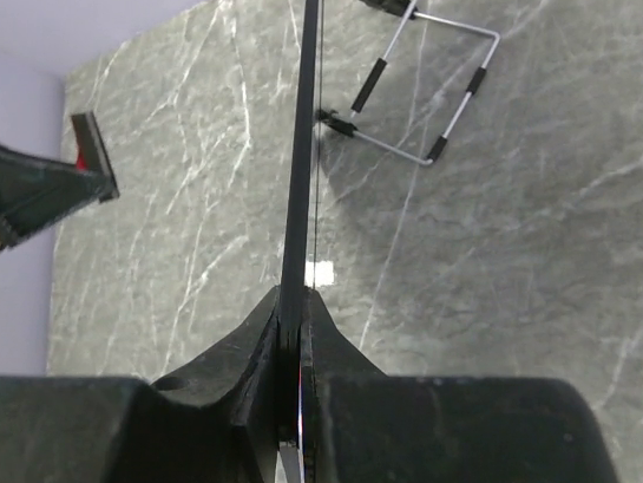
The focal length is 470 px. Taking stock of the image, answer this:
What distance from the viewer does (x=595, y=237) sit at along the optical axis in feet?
1.360

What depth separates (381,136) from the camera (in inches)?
21.12

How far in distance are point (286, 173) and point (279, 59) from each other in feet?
0.537

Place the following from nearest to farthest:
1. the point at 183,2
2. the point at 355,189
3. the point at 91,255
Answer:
the point at 355,189 → the point at 183,2 → the point at 91,255

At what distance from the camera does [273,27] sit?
2.116ft

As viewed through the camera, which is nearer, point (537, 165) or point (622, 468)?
point (622, 468)

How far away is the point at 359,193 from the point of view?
542mm

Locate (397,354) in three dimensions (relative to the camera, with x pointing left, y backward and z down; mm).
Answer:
(-80, -492, 120)

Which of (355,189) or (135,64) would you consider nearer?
(355,189)

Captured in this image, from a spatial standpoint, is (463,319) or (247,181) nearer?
(463,319)

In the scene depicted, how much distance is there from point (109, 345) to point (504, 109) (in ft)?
2.181

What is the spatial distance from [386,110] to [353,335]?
0.855 feet

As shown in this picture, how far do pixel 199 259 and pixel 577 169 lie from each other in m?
0.478

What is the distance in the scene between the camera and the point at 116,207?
30.50 inches

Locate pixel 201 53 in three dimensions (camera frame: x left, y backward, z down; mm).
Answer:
(188, -716, -293)

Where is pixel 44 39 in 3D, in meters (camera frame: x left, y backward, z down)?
(0.507, -0.825, -0.369)

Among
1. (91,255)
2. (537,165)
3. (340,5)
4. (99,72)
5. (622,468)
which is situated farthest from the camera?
(99,72)

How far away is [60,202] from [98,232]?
18.89 inches

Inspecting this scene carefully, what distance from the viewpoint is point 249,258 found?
611 millimetres

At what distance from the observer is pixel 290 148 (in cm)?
60.5

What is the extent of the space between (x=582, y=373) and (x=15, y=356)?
0.874m

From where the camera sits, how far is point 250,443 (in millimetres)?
64

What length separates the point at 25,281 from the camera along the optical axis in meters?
0.833
